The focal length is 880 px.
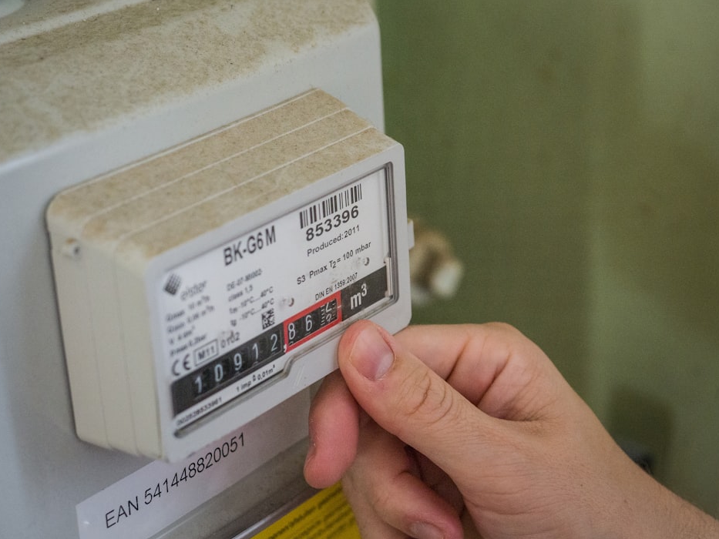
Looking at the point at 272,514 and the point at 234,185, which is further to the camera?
the point at 272,514

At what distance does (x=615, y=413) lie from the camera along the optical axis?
2.54ft

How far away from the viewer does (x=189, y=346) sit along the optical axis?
0.36 meters

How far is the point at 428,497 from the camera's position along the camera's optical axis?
0.56 metres

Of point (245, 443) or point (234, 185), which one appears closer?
point (234, 185)

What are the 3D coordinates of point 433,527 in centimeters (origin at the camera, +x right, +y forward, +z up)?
(5, 55, -16)

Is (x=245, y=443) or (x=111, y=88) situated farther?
(x=245, y=443)

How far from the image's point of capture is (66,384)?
39cm

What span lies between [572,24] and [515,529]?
1.21ft

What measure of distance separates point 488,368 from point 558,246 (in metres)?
0.18

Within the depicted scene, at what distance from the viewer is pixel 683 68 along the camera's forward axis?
615 millimetres

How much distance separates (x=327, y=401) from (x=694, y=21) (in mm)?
361

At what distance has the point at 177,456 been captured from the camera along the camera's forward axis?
1.19 feet

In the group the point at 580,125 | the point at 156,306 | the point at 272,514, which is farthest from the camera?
the point at 580,125

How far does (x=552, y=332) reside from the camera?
2.56 feet

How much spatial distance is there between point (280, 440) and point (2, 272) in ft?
0.69

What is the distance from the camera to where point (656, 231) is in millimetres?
677

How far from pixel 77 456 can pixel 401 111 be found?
0.49 m

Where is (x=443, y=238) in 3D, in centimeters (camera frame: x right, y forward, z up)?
(8, 82, 3)

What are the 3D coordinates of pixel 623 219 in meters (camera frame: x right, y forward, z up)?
(0.21, 0.69, 0.04)

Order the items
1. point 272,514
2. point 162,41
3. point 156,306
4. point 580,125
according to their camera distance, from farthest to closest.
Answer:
1. point 580,125
2. point 272,514
3. point 162,41
4. point 156,306

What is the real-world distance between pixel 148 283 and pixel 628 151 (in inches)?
17.8

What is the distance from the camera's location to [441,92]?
0.76 metres
